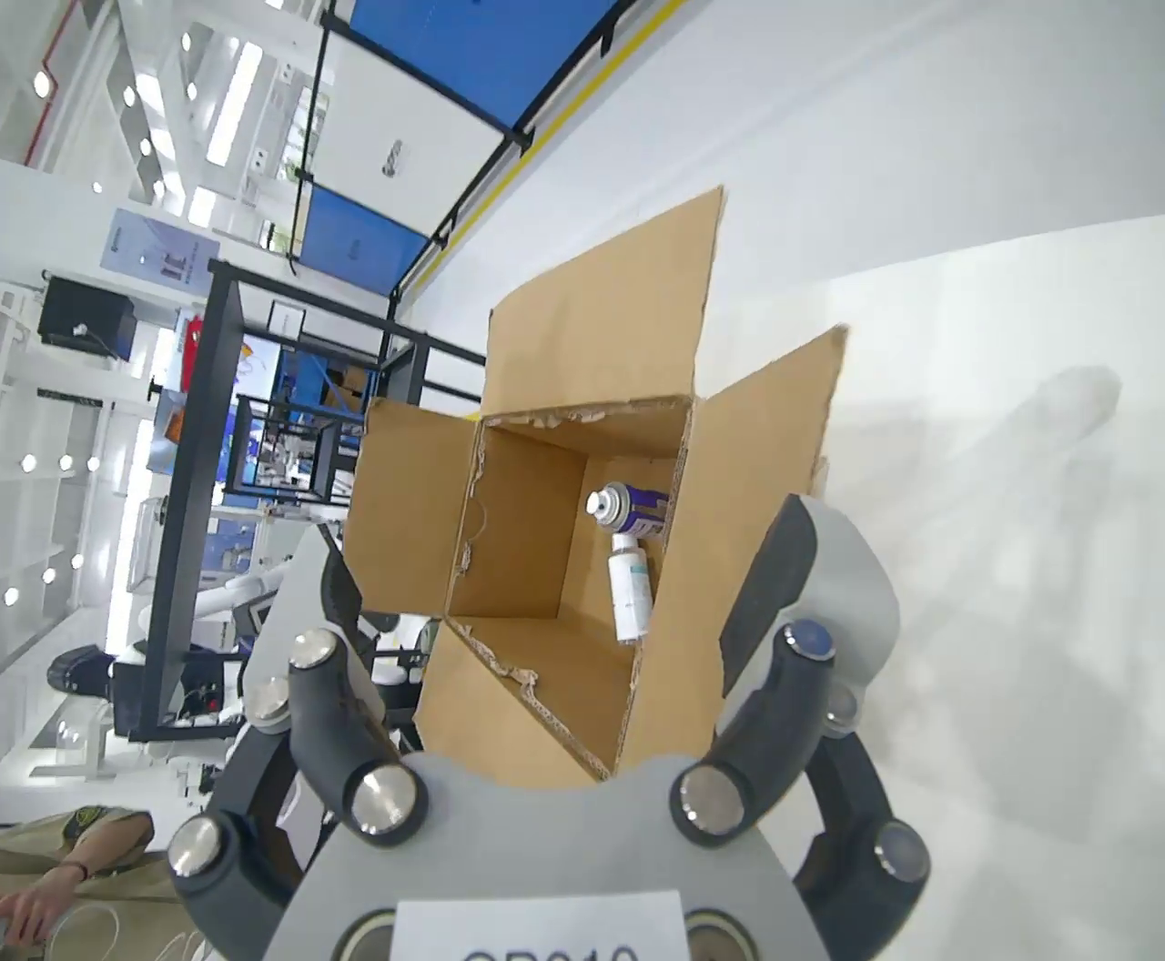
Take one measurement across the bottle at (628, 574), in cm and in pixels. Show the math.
Physical size ≈ 10.2 cm
Opposite edges: (624, 533), (637, 641)
Apparent size = √((637 − 624)² + (641 − 533)²) = 109 px
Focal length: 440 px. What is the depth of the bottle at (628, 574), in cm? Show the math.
Distance = focal length × physical size / apparent size = 440 × 10.2 / 109 = 41.2 cm
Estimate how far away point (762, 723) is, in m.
0.07
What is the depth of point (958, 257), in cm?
26.8
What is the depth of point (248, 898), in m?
0.06
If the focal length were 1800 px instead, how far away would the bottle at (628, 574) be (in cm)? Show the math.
Distance = focal length × physical size / apparent size = 1800 × 10.2 / 109 = 168.4 cm
